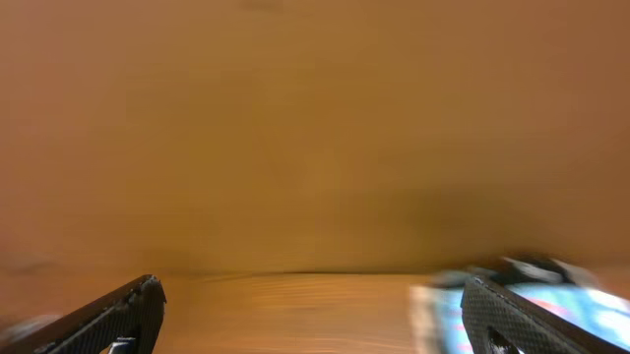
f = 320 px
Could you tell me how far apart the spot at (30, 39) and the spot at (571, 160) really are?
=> 65.3cm
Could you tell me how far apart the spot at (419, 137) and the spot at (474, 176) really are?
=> 10.8cm
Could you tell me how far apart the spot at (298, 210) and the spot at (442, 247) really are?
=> 26.6cm
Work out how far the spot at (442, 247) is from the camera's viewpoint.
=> 56.8cm
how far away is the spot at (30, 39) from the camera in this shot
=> 35.2cm
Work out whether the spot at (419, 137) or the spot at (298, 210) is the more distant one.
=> the spot at (298, 210)
